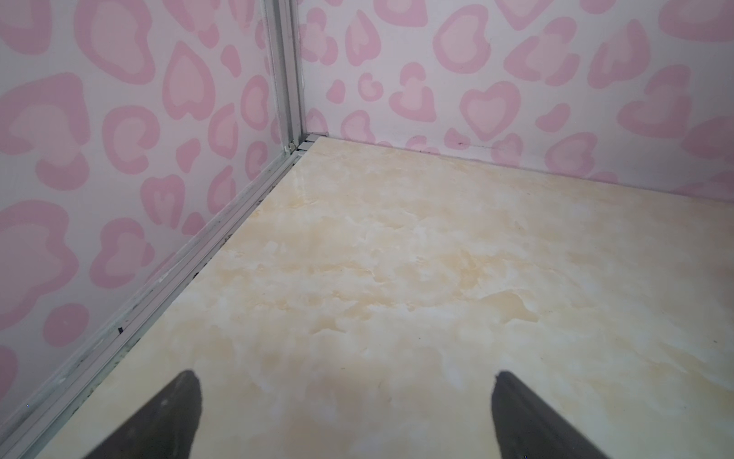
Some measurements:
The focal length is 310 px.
<question>Depth reading at the point at (x=475, y=14)?
(A) 1716 millimeters
(B) 364 millimeters
(C) 167 millimeters
(D) 790 millimeters</question>
<answer>B</answer>
<question>Please tell me the depth of the point at (x=252, y=253) as seen from the camera.
(A) 135 millimeters
(B) 63 millimeters
(C) 291 millimeters
(D) 627 millimeters</question>
<answer>C</answer>
<question>If you stretched a string from the point at (x=687, y=246) straight to the point at (x=252, y=253), how long would it be?
(A) 246 millimeters
(B) 421 millimeters
(C) 144 millimeters</question>
<answer>B</answer>
<question>distance camera the point at (x=687, y=246)
(A) 321 millimeters
(B) 197 millimeters
(C) 523 millimeters</question>
<answer>A</answer>
<question>What is the distance between the camera and the point at (x=521, y=352)?
(A) 384 millimeters
(B) 234 millimeters
(C) 143 millimeters</question>
<answer>B</answer>
<question>Pick the nearer of the point at (x=160, y=248) and the point at (x=246, y=385).
(A) the point at (x=246, y=385)
(B) the point at (x=160, y=248)</question>
<answer>A</answer>
<question>Estimate the distance between the camera and the point at (x=283, y=238).
(A) 306 millimeters
(B) 175 millimeters
(C) 100 millimeters</question>
<answer>A</answer>
